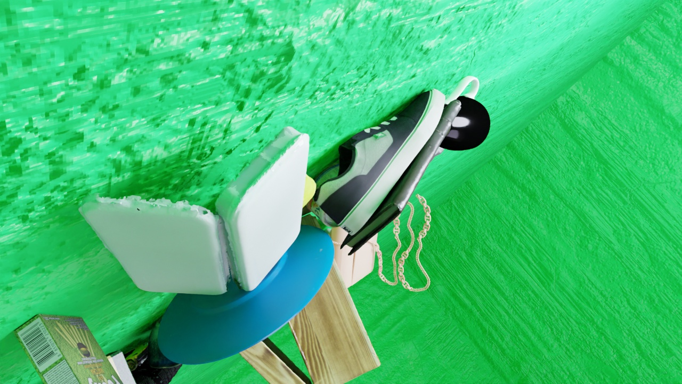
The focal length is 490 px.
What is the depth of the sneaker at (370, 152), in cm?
62.0
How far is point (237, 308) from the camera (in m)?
0.549
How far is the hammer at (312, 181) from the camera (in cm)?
79.8
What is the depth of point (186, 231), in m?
0.378
